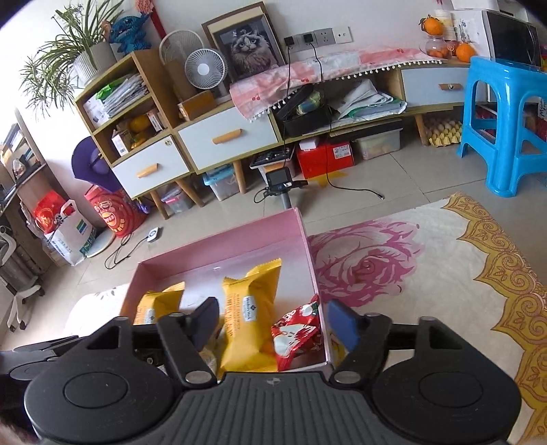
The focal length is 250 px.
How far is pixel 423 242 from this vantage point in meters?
0.255

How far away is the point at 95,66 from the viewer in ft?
2.180

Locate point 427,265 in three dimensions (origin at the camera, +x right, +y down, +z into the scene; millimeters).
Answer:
(161, 25, 233)

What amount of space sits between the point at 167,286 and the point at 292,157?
840 mm

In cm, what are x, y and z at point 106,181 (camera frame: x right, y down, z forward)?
(-85.7, -30.4, 105.5)

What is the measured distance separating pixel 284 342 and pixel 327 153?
921 millimetres

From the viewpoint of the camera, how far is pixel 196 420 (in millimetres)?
40

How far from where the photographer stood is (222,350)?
0.702ft

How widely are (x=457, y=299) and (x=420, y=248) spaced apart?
0.077 metres

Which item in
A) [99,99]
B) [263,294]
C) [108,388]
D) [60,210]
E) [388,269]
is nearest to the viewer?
[108,388]

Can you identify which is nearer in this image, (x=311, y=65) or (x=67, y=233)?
(x=311, y=65)

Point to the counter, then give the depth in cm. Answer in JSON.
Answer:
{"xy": [427, 274], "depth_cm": 22.6}

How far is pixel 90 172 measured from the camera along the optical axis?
98.6cm

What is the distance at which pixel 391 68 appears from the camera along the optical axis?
0.718 metres

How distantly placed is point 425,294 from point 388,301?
0.128 ft

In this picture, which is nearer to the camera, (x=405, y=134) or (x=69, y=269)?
(x=405, y=134)

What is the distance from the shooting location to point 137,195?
3.515ft

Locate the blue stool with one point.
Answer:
(506, 130)

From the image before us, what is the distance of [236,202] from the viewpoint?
1.109m
